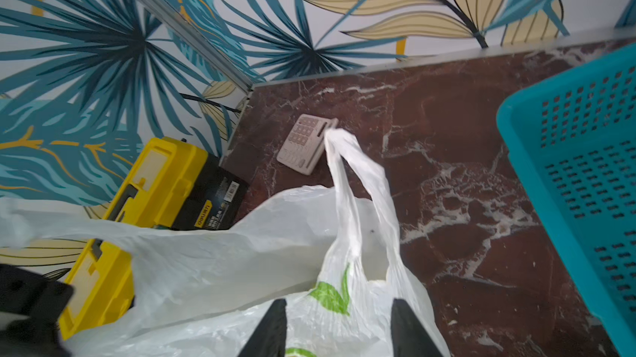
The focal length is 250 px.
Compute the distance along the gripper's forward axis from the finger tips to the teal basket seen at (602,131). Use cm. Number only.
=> 23.3
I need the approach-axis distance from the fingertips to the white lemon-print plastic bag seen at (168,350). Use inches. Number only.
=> 2.1
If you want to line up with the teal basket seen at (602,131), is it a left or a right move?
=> right
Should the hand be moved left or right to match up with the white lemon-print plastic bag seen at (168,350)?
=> left
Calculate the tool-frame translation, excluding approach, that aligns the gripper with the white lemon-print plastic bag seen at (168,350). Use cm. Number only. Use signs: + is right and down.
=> [-13.1, 11.7]
